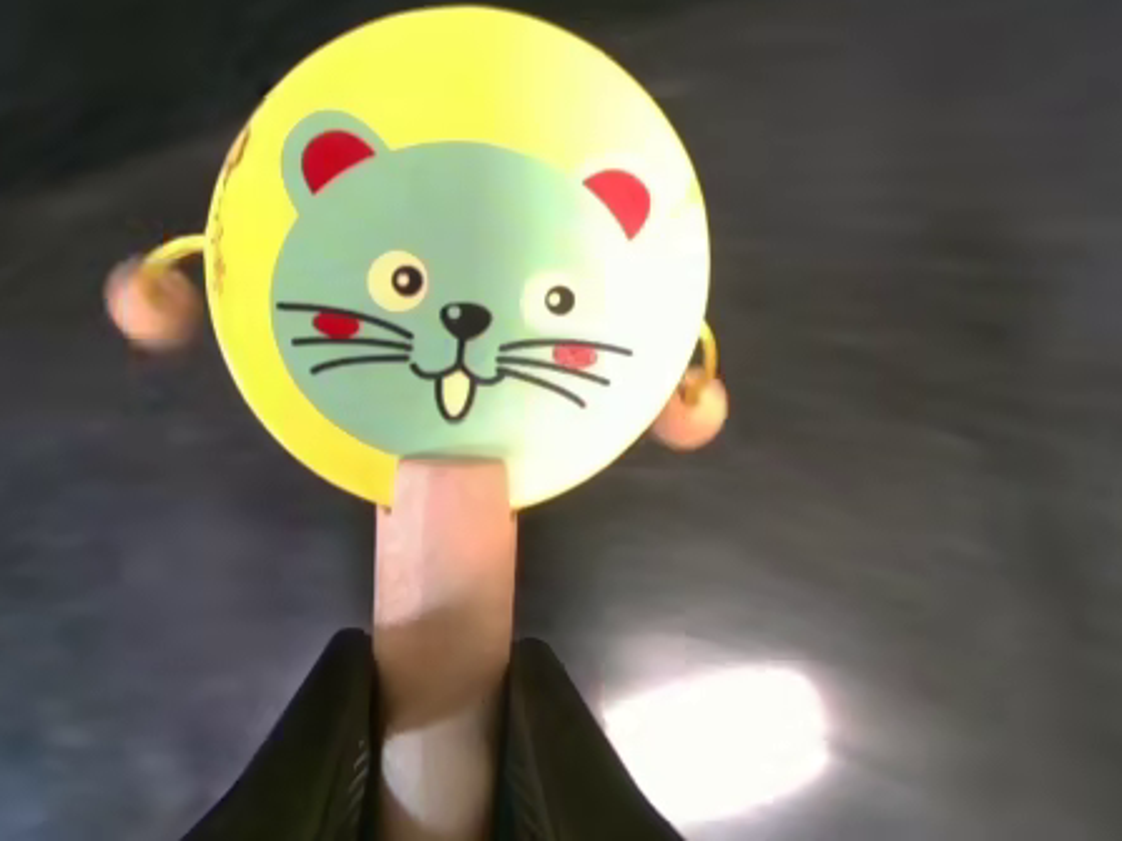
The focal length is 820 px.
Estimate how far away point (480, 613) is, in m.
0.087
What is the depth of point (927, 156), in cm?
20.2
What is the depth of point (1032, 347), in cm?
19.4
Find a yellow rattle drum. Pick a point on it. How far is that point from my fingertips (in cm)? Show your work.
Where the fingertips would meet: pixel (442, 650), depth ≈ 9.9 cm
Yellow rattle drum: pixel (453, 242), depth ≈ 8.6 cm
Forward = object depth - fingertip depth = 8.6 - 9.9 = -1.3 cm
Right of the fingertips ≈ 0.1 cm
Down from the fingertips ≈ -4.7 cm
Distance = √(forward² + right² + down²) = √((-1.3)² + 0.1² + (-4.7)²) = 4.9 cm
